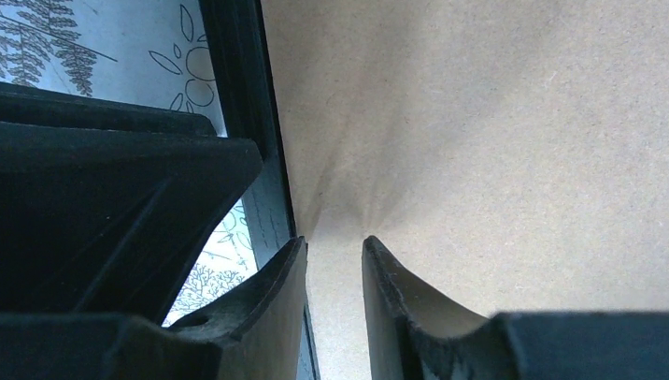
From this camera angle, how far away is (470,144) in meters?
0.141

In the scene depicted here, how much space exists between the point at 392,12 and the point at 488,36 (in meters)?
0.030

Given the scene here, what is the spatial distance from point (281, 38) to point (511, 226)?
11.2 cm

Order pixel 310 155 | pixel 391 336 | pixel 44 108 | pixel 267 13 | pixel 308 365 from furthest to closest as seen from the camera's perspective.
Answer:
pixel 308 365
pixel 310 155
pixel 267 13
pixel 44 108
pixel 391 336

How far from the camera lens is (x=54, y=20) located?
12.2 centimetres

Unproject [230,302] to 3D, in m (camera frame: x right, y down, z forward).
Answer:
(-0.022, 0.024, 0.085)

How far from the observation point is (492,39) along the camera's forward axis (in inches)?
4.87

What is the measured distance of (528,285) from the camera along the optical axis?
17.8 centimetres

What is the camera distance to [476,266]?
0.556ft

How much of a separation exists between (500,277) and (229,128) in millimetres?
128

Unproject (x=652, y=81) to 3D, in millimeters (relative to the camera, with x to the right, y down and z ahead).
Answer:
(107, -36, 134)

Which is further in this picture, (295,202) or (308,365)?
(308,365)

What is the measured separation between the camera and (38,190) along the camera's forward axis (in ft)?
0.243

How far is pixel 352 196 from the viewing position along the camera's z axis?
5.87 inches

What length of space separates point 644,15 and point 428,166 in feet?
0.260

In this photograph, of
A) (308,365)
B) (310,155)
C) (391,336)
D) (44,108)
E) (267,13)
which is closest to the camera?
(391,336)

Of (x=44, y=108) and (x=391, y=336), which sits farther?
(x=44, y=108)

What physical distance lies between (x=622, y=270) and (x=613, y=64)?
0.098m

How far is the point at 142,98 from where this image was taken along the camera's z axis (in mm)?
135

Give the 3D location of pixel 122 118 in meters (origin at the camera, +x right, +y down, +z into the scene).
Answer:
(-0.057, -0.019, 0.109)

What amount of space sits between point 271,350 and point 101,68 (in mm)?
108

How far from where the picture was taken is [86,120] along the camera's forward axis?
10.2 cm

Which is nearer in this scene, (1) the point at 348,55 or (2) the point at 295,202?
(1) the point at 348,55
